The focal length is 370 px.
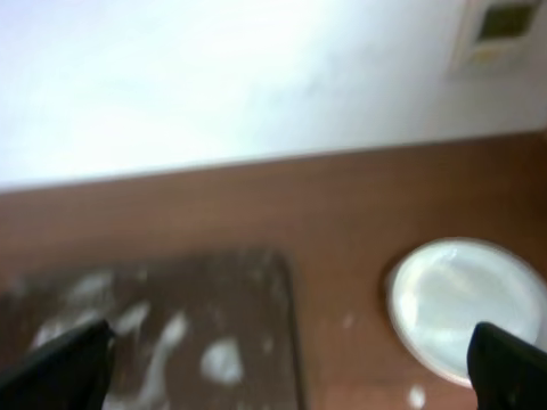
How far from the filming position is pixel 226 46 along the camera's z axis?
0.547 meters

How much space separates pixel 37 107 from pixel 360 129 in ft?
1.762

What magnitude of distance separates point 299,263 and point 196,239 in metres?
0.166

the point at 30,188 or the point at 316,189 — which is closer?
the point at 316,189

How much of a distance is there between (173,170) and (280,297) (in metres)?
0.343

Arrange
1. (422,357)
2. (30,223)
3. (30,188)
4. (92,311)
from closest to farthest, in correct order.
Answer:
(422,357) → (92,311) → (30,223) → (30,188)

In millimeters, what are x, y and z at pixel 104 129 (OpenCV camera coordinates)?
(-282, -127, 628)

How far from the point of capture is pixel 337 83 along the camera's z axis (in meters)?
0.606

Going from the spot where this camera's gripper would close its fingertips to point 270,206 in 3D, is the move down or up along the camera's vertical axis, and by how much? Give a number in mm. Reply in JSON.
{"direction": "up", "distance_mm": 32}

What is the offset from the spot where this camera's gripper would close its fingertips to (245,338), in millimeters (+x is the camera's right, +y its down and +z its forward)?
(-38, 131, 364)

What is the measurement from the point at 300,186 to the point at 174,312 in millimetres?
291

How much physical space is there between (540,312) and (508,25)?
418 millimetres

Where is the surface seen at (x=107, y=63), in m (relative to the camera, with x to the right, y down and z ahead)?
(-0.242, -0.208, 0.549)

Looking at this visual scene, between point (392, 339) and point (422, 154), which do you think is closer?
point (392, 339)

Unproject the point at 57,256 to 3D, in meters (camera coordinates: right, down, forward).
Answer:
(-0.331, 0.080, 0.580)

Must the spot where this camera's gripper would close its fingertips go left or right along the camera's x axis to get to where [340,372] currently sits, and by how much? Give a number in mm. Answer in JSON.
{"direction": "right", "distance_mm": 74}

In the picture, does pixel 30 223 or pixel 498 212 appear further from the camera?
pixel 30 223

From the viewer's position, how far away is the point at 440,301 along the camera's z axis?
1.512 feet

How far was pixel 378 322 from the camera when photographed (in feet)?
1.510

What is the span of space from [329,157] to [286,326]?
0.342 metres

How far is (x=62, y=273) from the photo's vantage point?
1.812 feet

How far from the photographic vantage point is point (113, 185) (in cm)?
68.7

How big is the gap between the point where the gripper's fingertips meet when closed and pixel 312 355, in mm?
377

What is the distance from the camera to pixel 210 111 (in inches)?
24.43

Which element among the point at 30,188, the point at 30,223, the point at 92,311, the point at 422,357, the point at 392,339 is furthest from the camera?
the point at 30,188

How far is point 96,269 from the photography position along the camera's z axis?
553mm

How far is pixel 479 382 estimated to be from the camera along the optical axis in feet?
0.287
